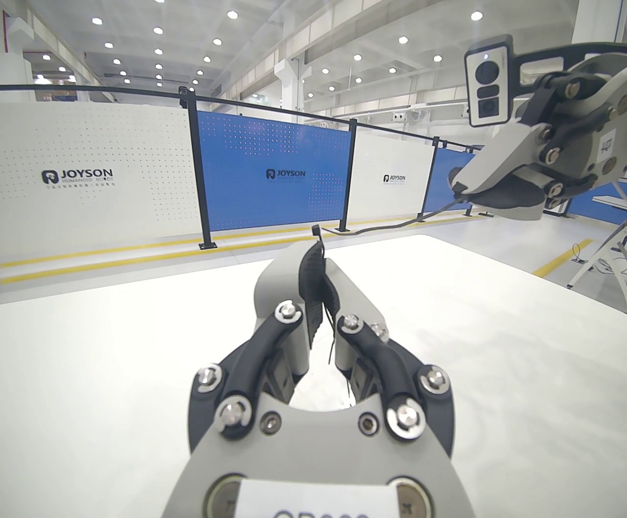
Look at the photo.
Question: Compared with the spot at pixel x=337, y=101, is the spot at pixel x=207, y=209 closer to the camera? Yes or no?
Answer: Yes

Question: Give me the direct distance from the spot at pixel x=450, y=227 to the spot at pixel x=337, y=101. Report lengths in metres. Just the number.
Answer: 4.27

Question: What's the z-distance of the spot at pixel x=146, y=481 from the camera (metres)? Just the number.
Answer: 0.15

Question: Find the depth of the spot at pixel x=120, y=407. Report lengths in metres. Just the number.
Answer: 0.20

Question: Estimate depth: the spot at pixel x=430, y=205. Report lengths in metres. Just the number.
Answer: 3.37

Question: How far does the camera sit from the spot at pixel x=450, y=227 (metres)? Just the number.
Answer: 3.21

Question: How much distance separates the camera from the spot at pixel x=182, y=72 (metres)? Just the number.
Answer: 5.35

